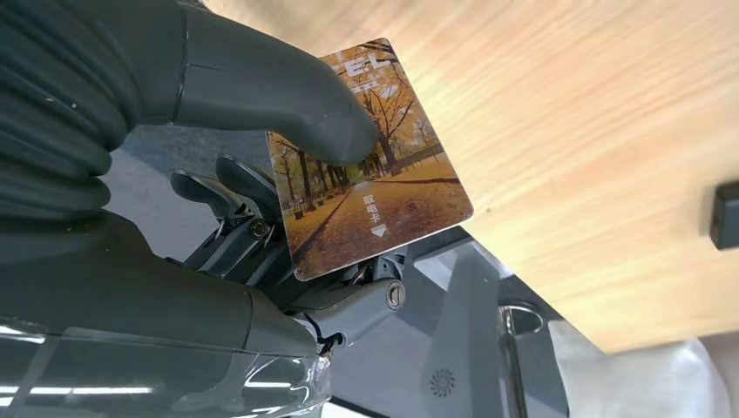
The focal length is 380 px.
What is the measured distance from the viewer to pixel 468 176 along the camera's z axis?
0.253m

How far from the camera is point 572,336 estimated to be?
1.366ft

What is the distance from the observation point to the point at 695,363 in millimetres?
361

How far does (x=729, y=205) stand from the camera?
0.741ft

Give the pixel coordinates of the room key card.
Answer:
[369,166]
